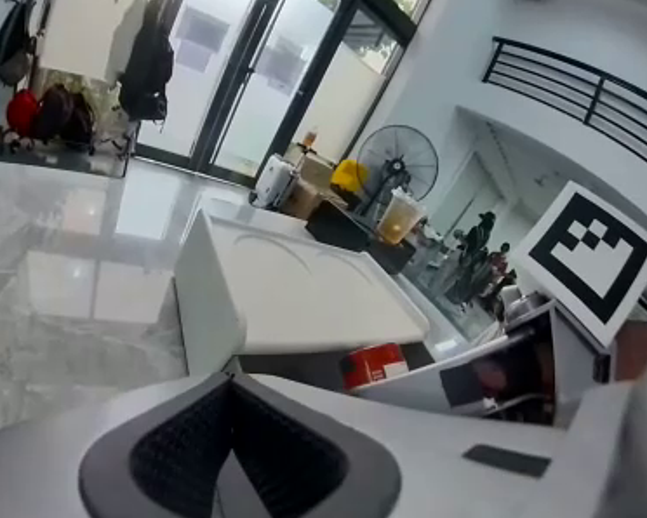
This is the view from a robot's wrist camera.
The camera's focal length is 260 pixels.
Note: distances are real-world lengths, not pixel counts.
**Calculate the distance from pixel (96, 299) to pixel (374, 167).**
approx 9.4 ft

**Compute the depth of pixel (411, 160) in camera coordinates.**
8.4 ft or so.

**Find any lid. Give the pixel, then the depth in feet.**
(284, 280), 0.7 ft

